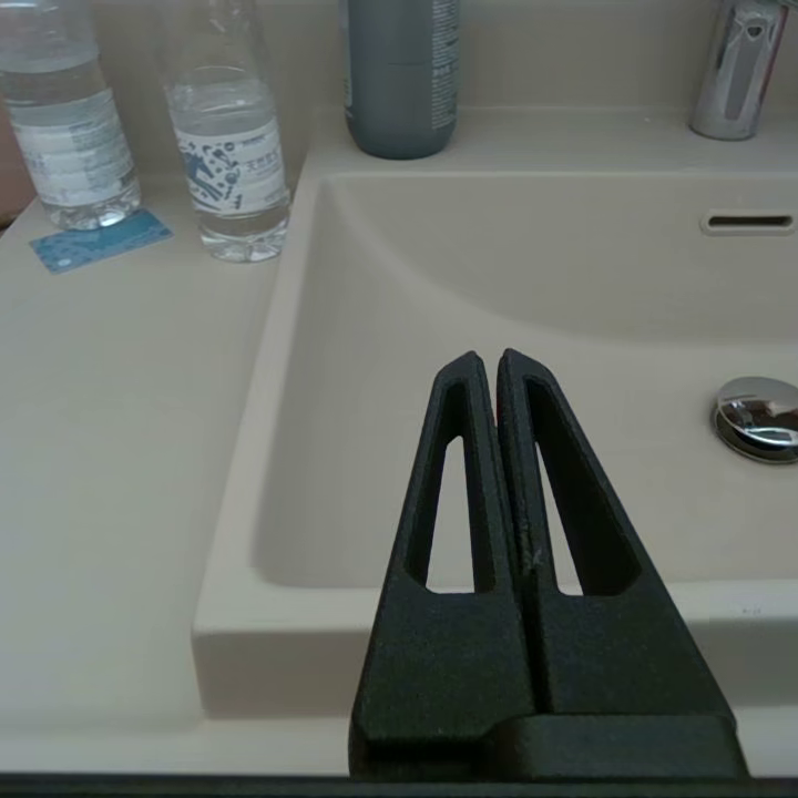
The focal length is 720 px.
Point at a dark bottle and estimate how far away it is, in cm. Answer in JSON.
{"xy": [408, 57], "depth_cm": 43.1}
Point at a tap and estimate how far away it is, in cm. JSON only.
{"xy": [723, 81], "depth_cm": 47.8}
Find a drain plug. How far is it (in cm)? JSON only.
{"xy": [767, 419], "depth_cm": 44.7}
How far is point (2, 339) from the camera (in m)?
0.410
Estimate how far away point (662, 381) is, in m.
0.490
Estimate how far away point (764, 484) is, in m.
0.423
